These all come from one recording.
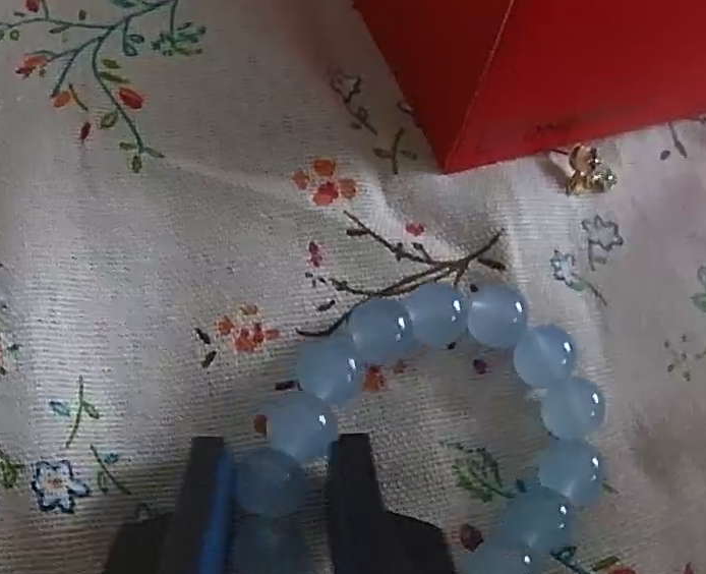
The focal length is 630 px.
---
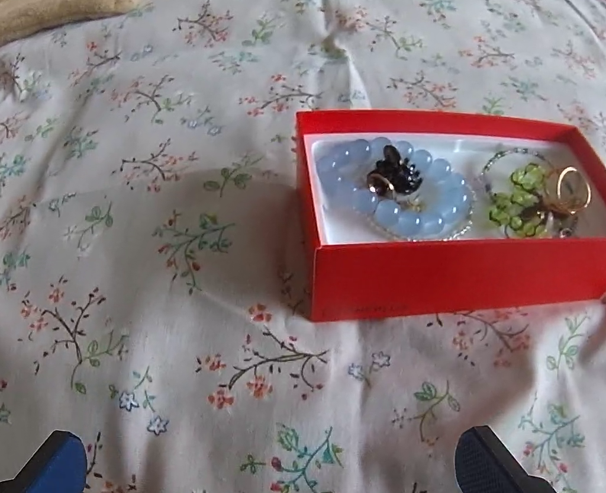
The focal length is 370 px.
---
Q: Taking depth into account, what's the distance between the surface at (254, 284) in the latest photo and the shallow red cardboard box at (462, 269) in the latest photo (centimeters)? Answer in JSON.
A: {"estimate_cm": 9.9}
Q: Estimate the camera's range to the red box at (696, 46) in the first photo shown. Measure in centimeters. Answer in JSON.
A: {"estimate_cm": 13.4}
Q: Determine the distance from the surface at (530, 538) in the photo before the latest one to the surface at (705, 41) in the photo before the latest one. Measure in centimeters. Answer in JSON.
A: {"estimate_cm": 10.3}
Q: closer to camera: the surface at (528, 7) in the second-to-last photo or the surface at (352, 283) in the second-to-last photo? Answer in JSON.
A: {"estimate": "surface at (528, 7) in the second-to-last photo"}
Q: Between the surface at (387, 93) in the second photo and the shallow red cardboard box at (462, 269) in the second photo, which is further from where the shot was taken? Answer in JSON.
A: {"estimate": "surface at (387, 93) in the second photo"}
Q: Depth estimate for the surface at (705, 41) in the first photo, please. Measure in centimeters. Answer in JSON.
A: {"estimate_cm": 13.4}
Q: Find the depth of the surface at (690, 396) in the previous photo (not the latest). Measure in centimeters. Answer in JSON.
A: {"estimate_cm": 13.8}
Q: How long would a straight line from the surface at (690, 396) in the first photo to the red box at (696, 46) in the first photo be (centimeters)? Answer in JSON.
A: {"estimate_cm": 7.1}
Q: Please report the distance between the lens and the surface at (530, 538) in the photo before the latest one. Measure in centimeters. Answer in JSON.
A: {"estimate_cm": 11.6}
